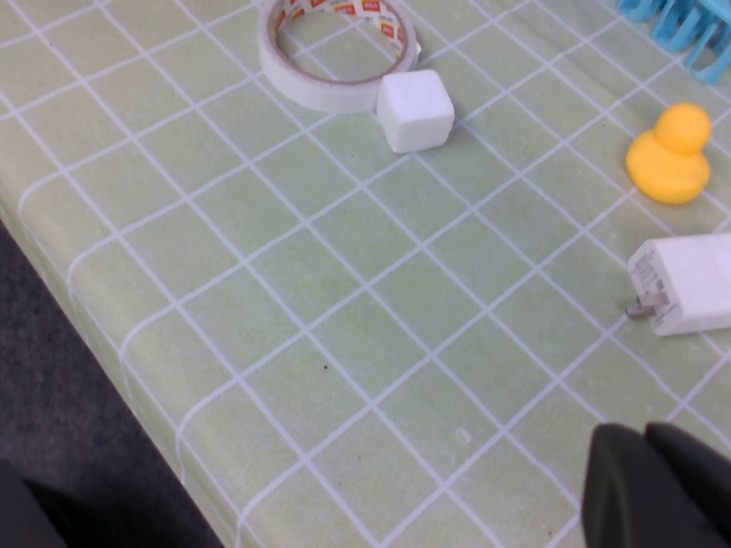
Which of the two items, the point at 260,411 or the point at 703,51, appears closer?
the point at 260,411

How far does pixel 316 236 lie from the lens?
0.368 meters

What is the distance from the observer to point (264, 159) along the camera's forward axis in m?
0.389

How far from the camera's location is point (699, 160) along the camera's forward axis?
1.313ft

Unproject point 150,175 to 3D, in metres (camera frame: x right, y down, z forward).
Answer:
(-0.111, -0.058, 0.373)

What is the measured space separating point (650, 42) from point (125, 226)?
1.213 feet

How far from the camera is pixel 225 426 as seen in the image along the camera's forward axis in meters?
0.311

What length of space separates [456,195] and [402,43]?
0.349ft

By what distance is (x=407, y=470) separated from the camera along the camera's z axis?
312 millimetres

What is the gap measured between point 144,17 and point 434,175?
204 millimetres

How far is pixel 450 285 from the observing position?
364 mm

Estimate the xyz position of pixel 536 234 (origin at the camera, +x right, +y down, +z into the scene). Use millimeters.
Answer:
(101, -27, 387)

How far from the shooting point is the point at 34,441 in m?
1.003

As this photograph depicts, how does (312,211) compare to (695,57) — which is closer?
(312,211)

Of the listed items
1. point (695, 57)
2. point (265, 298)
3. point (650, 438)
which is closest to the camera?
point (650, 438)

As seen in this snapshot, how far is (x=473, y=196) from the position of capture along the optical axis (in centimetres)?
39.5

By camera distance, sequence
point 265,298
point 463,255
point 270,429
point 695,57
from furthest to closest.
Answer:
point 695,57 → point 463,255 → point 265,298 → point 270,429

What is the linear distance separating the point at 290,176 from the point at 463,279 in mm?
111

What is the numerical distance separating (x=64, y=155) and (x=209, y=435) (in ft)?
0.577

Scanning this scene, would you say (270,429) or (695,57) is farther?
(695,57)

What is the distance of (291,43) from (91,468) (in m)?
0.781

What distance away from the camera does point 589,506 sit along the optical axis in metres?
0.113

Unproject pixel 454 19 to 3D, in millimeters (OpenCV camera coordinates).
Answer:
(65, -175, 463)
